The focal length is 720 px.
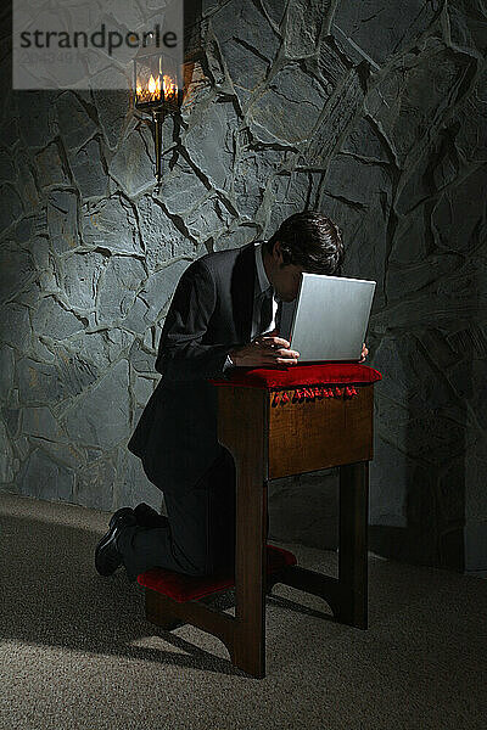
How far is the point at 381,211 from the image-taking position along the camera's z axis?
2.56 metres

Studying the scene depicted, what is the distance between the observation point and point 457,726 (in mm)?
1509

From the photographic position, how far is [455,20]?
2383 mm

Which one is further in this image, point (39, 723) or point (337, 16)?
point (337, 16)

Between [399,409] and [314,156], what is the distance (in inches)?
38.7

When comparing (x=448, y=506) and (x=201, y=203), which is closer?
(x=448, y=506)

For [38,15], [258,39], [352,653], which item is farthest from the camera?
[38,15]

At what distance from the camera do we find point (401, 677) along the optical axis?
1.71m

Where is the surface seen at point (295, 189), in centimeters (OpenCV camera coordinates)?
(20, -66, 273)

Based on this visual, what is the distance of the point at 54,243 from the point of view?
3.37 meters

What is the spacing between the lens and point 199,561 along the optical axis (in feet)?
6.42

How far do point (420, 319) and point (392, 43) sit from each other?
962mm

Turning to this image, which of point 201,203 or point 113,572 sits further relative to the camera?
point 201,203

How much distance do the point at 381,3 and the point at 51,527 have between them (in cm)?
234

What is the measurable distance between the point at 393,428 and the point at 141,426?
948mm

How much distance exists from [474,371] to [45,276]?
2.01 m

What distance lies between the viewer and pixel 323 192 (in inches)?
105

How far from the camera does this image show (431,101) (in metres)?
2.44

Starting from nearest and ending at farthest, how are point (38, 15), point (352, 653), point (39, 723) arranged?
point (39, 723), point (352, 653), point (38, 15)

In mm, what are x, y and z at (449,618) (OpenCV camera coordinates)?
(588, 723, 2062)

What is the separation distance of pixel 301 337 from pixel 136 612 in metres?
0.99

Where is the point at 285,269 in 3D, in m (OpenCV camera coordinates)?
(0.11, -0.25, 1.91)

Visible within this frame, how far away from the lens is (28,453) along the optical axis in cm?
347
